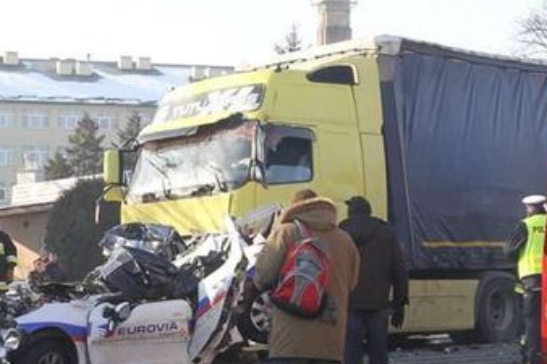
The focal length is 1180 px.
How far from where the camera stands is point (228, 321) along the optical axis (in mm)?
11402

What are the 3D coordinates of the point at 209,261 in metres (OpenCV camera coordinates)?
(-0.64, 0.80, 11.85)

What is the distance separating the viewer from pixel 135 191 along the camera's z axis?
15.2 meters

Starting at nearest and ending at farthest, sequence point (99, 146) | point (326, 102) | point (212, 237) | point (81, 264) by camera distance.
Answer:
point (212, 237) < point (326, 102) < point (81, 264) < point (99, 146)

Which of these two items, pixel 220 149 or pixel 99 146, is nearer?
pixel 220 149

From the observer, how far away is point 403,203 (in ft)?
51.2

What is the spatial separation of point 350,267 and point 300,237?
0.40 meters

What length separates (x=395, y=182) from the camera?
15579 millimetres

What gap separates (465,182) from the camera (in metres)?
16.8

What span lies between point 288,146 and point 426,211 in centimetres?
277

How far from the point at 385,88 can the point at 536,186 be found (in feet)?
12.6

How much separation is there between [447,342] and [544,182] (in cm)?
298

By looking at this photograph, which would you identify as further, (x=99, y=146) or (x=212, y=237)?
(x=99, y=146)

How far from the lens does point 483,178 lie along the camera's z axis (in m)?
17.1

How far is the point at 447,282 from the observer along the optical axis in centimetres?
1631

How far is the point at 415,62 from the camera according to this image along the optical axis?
16.0 metres

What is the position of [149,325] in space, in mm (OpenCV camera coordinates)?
(-1170, 1365, 11067)

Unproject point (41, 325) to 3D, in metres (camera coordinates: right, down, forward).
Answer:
(-2.11, 1.31, 10.54)

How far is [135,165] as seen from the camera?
15.5 m

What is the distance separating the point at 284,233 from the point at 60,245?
27687mm

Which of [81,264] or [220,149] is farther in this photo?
[81,264]

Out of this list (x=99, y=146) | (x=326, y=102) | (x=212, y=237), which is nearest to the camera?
(x=212, y=237)

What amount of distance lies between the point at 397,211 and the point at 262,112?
2.66 metres
